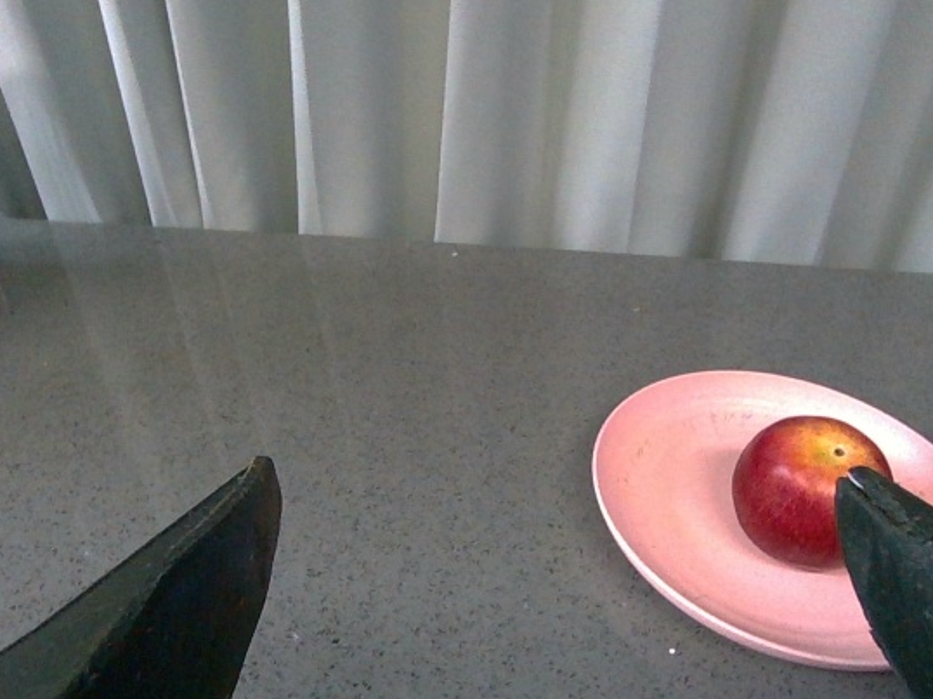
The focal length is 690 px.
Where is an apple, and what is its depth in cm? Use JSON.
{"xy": [791, 465], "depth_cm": 35.8}
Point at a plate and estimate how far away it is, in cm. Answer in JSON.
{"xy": [672, 443], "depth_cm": 46.6}
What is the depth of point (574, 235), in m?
0.727
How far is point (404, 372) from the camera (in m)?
0.543
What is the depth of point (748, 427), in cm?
48.0
